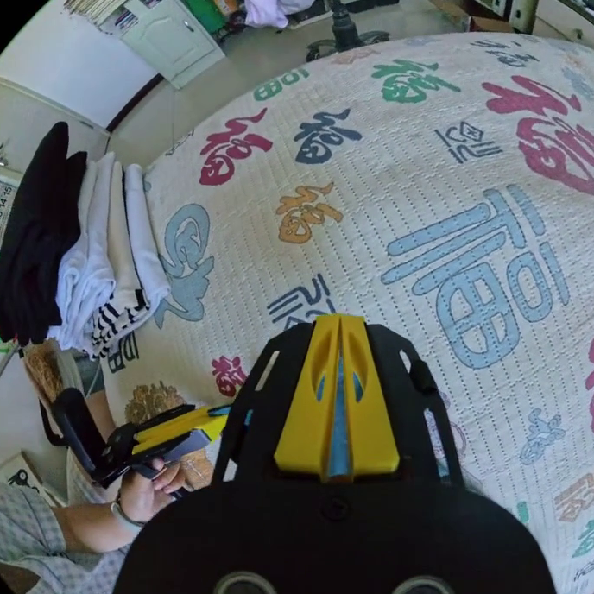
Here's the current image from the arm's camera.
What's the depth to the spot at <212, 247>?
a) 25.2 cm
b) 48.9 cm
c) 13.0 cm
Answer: a)
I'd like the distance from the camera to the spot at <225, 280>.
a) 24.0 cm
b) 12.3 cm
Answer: a)
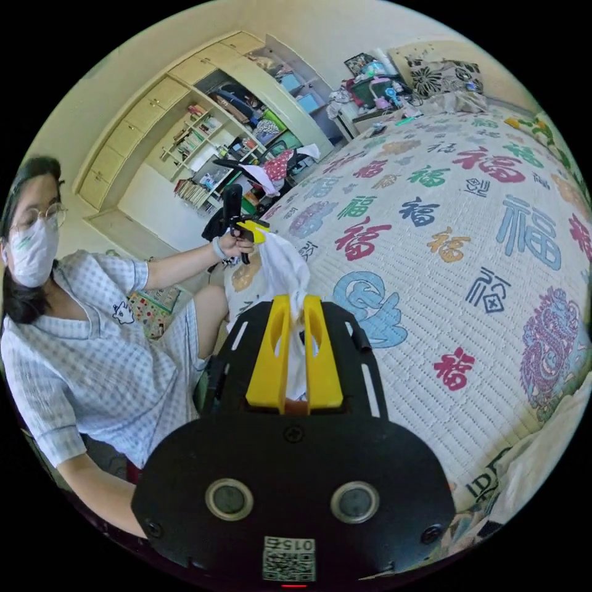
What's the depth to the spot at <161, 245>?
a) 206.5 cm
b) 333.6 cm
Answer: a)
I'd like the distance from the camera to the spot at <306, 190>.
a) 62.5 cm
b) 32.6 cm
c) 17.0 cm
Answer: a)
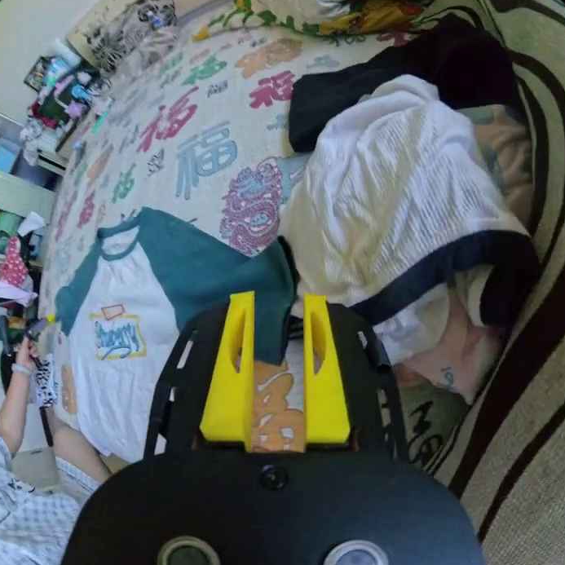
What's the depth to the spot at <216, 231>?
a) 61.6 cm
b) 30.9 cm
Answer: b)
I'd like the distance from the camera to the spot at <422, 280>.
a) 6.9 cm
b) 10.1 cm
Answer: b)
